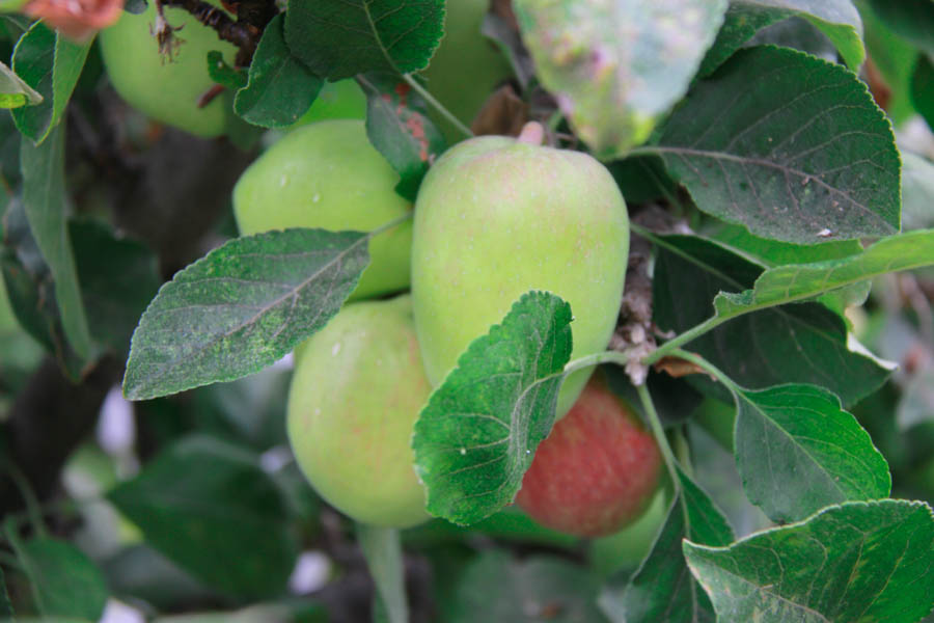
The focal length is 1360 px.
Query: For this image, determine the depth of the green leaf located at (787, 149).
Result: 39cm.
Query: Please report the distance between the lens and the red blushed apple located at (593, 468).
Result: 44cm.
Query: Which is at less depth: the unripe apple located at (516, 246) or the spot at pixel (35, 273)?
Result: The unripe apple located at (516, 246).
Query: How far does the spot at pixel (595, 221) lie from the point of view of this shot?
Result: 37cm.
